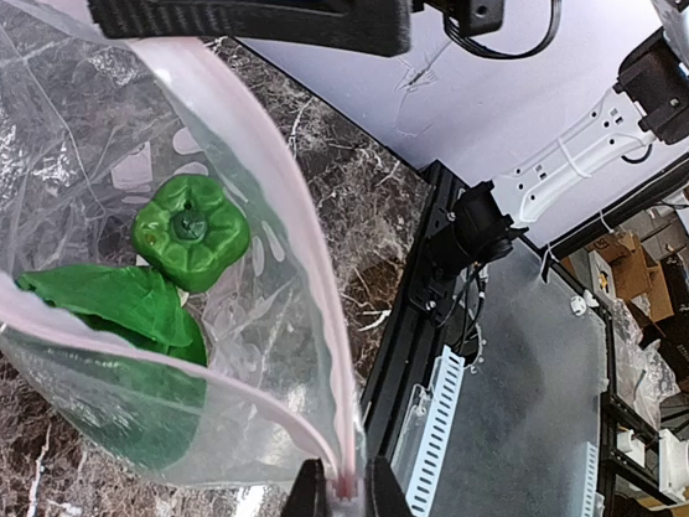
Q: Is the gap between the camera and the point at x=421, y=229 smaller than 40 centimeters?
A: no
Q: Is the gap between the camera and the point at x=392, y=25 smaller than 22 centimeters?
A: yes
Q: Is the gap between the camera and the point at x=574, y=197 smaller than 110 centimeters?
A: yes
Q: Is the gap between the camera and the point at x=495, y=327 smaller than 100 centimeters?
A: yes
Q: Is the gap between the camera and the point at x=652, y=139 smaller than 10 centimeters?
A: no
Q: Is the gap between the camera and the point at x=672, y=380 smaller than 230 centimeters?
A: yes
